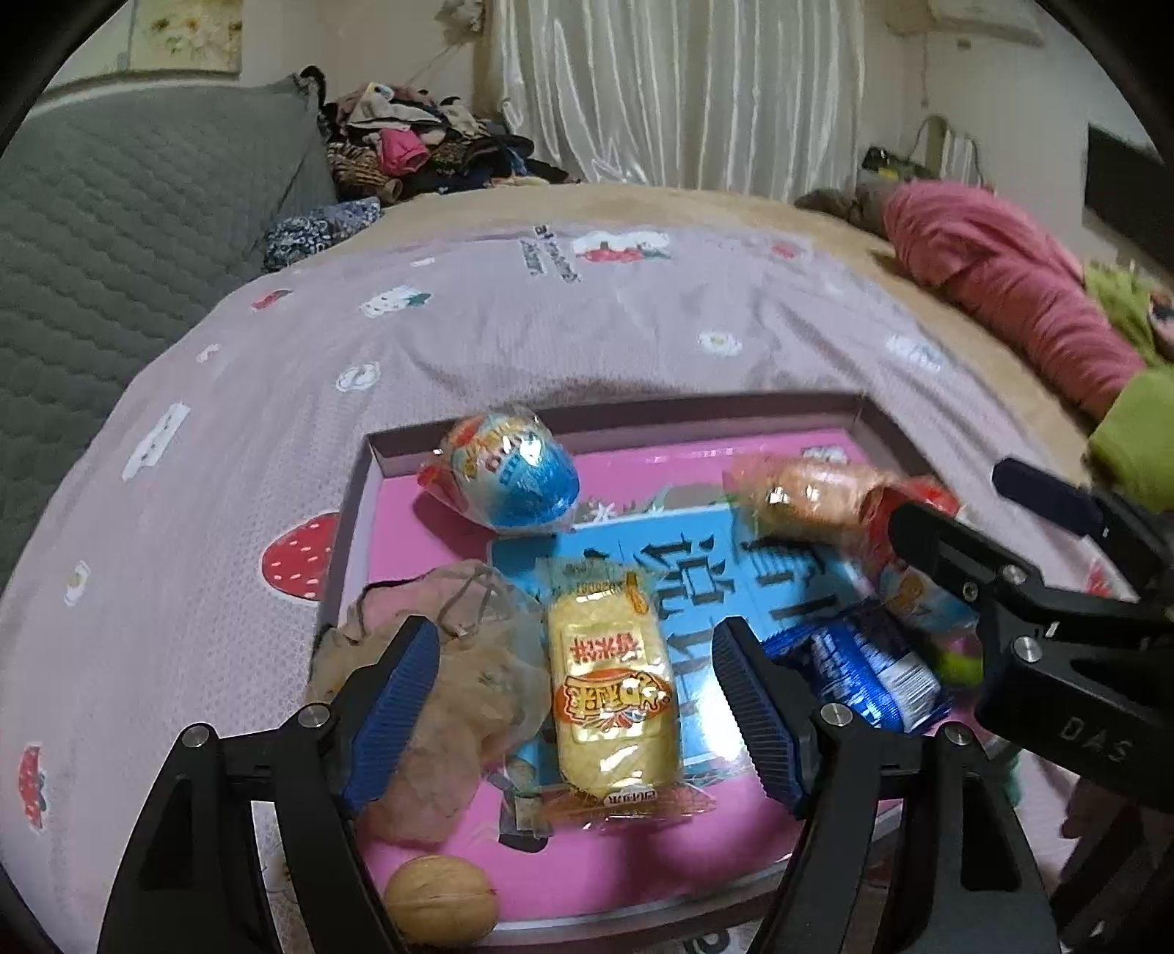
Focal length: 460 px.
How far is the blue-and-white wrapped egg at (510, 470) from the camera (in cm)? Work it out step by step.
Actual size: about 5.1 cm
Edges: (474, 523), (543, 424)
Size in pixels = sqrt((543 - 474)^2 + (523 - 424)^2) = 121 px
Depth = focal length * actual size / size in pixels = 460 * 5.1 / 121 = 19.4 cm
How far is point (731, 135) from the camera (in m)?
1.744
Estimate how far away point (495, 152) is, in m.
1.263
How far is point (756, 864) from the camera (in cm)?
10.9
